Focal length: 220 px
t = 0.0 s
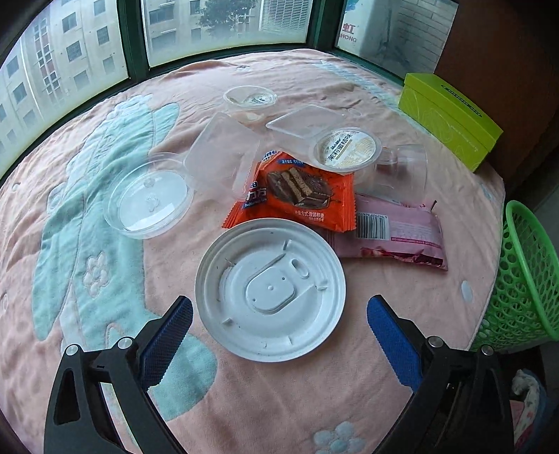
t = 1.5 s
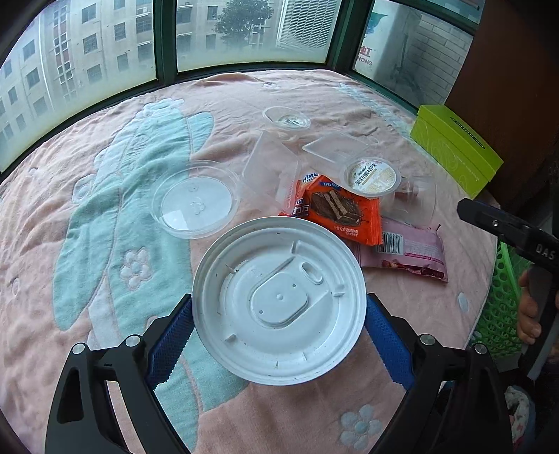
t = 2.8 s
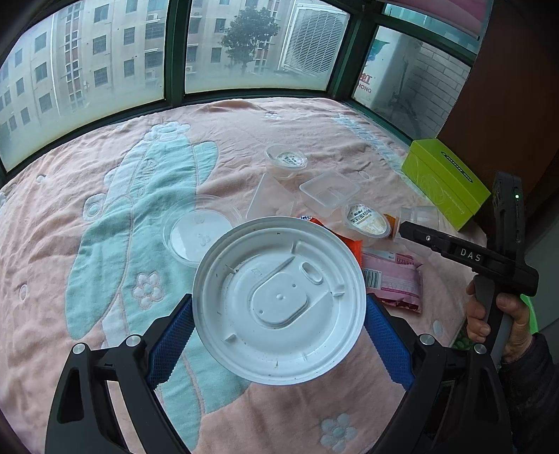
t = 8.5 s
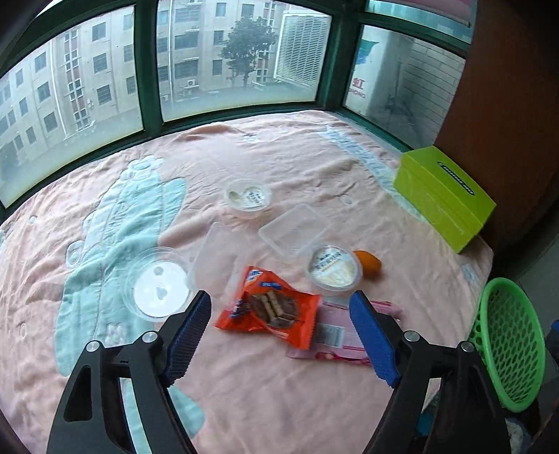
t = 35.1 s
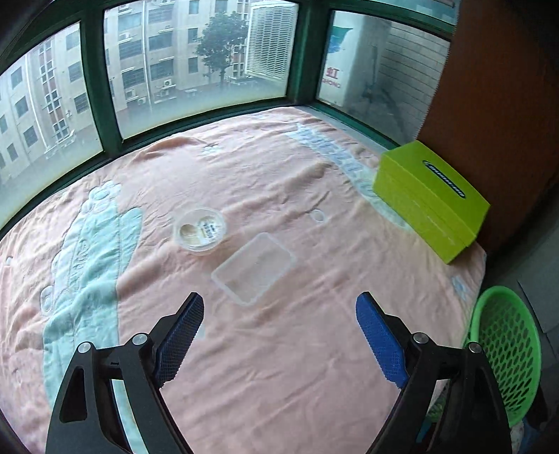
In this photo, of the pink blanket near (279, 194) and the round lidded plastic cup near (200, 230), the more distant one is the pink blanket.
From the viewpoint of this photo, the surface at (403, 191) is 324 millimeters away.
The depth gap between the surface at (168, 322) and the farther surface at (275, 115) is 504 millimeters.
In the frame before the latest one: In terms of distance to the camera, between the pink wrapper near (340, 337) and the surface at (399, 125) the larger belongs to the surface at (399, 125).
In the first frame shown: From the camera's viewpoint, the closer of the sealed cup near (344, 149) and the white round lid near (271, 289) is the white round lid.
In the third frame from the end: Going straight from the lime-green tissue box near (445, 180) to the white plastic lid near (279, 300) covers 444 millimeters.
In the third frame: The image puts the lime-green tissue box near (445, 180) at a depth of 351 millimeters.
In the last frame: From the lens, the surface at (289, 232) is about 304 millimeters away.
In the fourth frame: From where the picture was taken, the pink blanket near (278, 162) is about 420 millimeters away.
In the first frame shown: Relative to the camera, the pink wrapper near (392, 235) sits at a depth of 158 millimeters.
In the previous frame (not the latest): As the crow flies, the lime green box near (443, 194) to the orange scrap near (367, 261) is 217 millimeters.
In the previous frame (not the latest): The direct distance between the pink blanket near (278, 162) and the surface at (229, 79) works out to 351 millimeters.
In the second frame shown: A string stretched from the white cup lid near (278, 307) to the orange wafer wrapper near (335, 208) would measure 107 millimeters.
